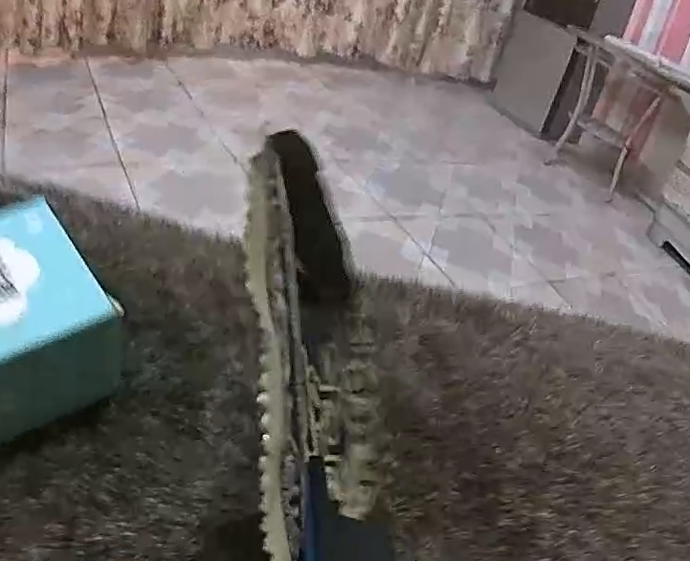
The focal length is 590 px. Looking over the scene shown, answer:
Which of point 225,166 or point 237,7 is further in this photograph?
point 237,7

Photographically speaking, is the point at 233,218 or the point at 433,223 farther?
the point at 433,223

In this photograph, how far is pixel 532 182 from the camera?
198.2 centimetres

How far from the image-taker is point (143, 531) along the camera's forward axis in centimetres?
17.8

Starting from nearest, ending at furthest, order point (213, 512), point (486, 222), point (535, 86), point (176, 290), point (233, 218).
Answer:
1. point (213, 512)
2. point (176, 290)
3. point (233, 218)
4. point (486, 222)
5. point (535, 86)

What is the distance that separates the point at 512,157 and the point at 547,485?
2048 mm

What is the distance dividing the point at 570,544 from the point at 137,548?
16.9 centimetres

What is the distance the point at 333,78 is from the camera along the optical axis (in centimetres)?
230.2

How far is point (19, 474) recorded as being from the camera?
0.584ft

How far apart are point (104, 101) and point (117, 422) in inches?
67.09

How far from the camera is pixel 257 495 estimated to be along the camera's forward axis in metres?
0.20

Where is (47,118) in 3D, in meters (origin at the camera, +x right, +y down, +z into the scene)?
(-0.836, -0.479, 1.491)

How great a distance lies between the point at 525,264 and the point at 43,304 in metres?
1.44

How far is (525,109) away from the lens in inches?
98.55

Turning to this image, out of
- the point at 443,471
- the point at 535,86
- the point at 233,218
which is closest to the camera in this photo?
the point at 443,471

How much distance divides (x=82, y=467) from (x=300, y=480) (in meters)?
0.13

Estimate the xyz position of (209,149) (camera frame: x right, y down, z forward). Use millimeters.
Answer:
(-363, -358, 1549)

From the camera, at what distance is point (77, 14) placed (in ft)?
5.92

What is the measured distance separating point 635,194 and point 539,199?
692 millimetres

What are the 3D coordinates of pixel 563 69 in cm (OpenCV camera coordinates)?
(93.8, -90.1, 228.7)

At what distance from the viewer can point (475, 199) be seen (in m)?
1.73

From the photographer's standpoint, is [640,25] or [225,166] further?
[640,25]

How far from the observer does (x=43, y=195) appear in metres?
0.31
